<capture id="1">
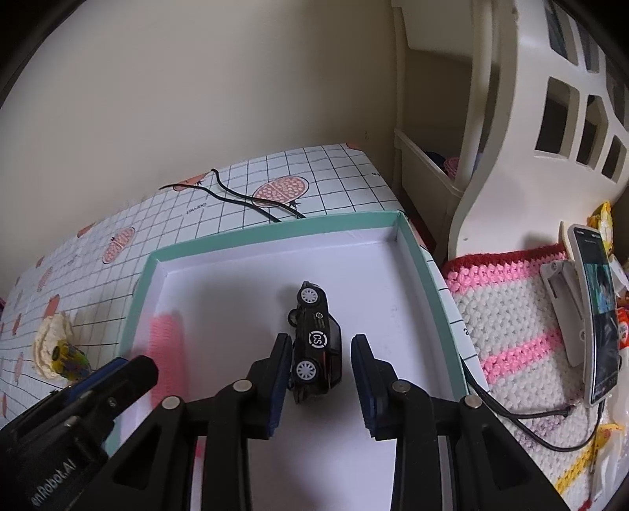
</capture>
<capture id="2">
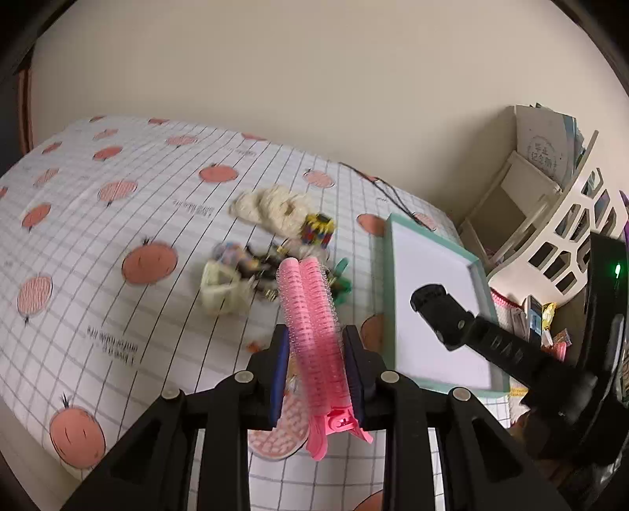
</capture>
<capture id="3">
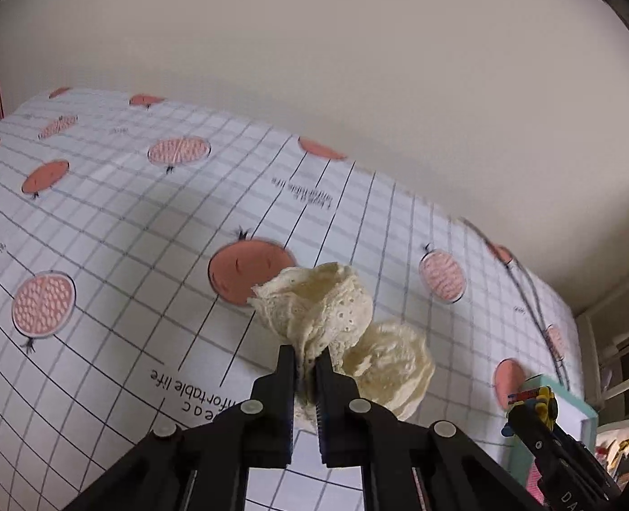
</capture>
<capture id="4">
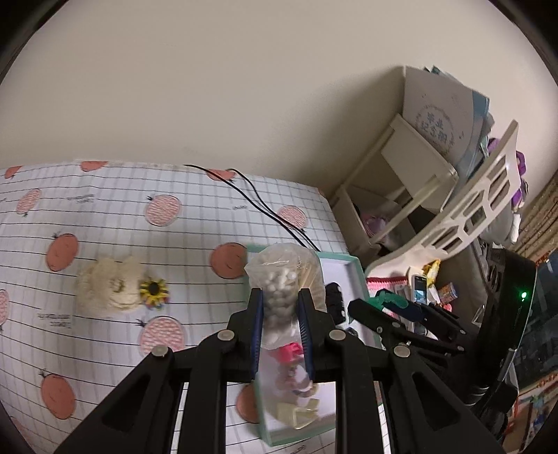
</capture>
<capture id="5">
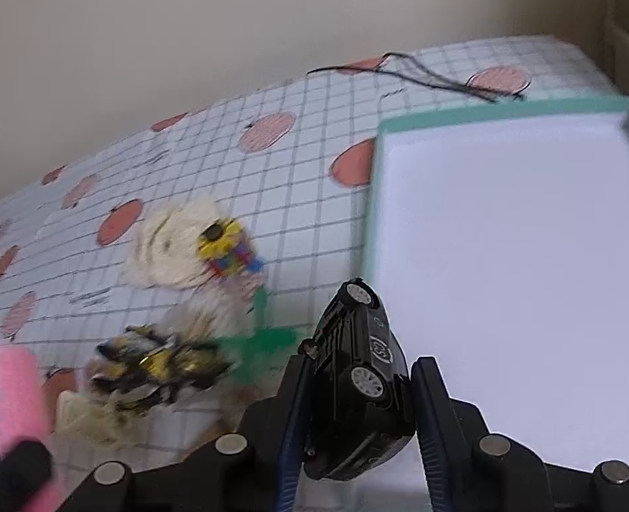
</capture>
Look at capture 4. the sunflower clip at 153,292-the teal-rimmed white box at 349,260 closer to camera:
The sunflower clip.
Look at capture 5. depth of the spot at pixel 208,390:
0.25 m.
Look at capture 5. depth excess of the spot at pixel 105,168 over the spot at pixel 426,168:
0.22 m.
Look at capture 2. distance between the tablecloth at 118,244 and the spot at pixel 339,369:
0.28 m.
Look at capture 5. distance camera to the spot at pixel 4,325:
0.39 m.
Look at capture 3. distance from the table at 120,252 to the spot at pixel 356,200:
0.23 m.
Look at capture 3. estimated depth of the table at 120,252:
0.19 m.
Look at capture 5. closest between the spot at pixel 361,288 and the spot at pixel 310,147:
The spot at pixel 361,288.
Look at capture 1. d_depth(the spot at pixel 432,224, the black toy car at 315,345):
0.20 m.
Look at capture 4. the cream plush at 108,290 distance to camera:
0.21 m.
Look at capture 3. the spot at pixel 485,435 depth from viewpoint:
0.17 m.
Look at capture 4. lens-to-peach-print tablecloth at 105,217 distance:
0.26 m.
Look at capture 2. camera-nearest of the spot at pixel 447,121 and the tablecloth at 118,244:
The tablecloth at 118,244.
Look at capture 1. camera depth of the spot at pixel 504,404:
0.11 m.
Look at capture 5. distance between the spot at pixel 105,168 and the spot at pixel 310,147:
0.34 m.
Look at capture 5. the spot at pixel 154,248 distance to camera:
0.32 m.
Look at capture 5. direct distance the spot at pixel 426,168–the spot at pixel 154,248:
0.23 m.
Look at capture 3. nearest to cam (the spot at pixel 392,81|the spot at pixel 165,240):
The spot at pixel 165,240.
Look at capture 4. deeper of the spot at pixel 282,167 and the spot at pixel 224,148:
The spot at pixel 282,167.
